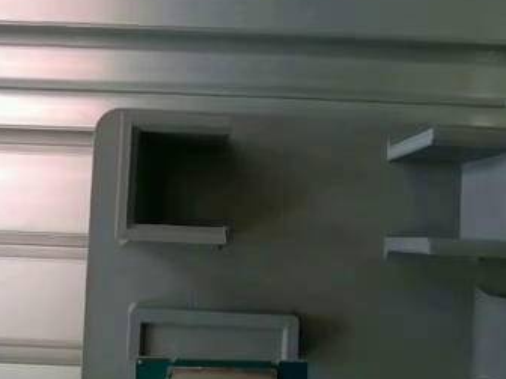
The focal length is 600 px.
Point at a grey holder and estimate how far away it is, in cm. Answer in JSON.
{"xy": [473, 175], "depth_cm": 20.8}
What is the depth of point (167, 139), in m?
0.196
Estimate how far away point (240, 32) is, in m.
0.227
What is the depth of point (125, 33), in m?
0.229
